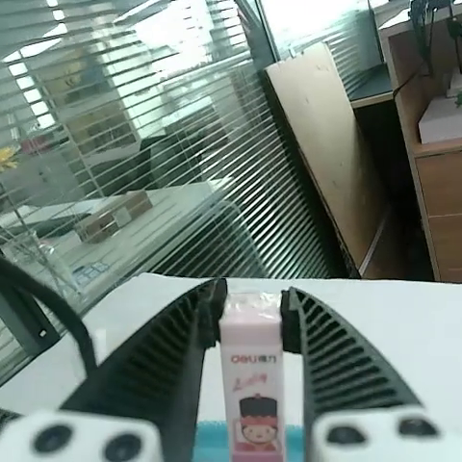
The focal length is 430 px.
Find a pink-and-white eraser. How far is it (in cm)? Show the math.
Position in the image: (250, 385)
Edge pixels: (224, 379), (283, 376)
Apparent size = sqrt((283 - 224)^2 + (379 - 376)^2) = 59 px
Actual size ≈ 1.8 cm
Depth = focal length * actual size / apparent size = 430 * 1.8 / 59 = 13.1 cm
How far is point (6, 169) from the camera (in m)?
0.736
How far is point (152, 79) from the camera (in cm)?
98.0
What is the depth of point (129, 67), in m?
0.932
